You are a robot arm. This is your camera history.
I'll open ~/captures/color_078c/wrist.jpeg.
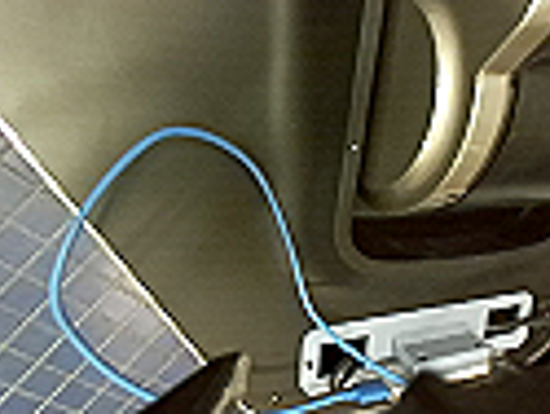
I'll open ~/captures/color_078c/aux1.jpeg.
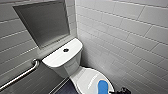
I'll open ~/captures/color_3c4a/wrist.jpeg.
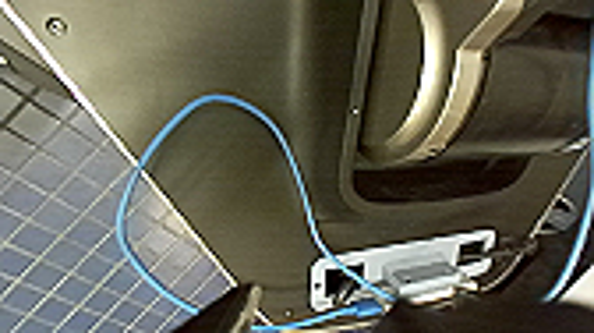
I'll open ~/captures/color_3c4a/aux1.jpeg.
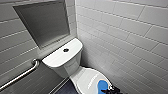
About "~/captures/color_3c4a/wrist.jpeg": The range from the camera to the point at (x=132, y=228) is 22.0 inches.
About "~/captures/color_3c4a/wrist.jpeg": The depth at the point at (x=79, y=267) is 21.7 inches.
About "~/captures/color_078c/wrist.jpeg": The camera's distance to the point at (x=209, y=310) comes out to 9.5 inches.
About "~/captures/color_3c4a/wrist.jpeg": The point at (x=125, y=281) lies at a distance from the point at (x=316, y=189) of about 20.2 inches.
